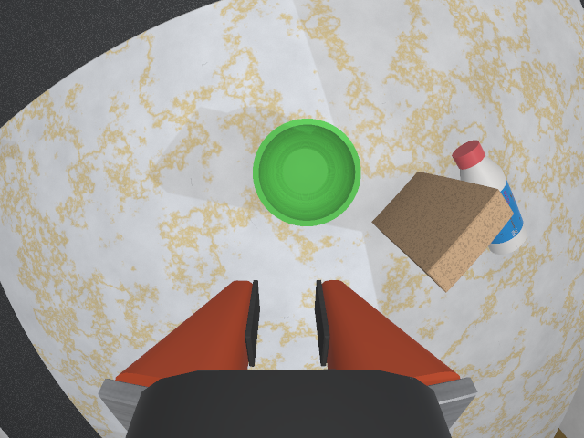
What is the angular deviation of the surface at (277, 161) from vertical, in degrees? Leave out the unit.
52
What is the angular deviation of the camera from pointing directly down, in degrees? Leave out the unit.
13
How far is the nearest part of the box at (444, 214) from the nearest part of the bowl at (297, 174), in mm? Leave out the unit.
35
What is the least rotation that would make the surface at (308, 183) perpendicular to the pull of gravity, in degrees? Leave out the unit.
0
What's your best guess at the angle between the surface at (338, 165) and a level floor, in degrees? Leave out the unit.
44
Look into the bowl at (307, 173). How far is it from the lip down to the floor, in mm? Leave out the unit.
27
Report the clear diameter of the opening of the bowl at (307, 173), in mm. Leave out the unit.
77
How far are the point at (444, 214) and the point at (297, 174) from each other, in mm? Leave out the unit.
131
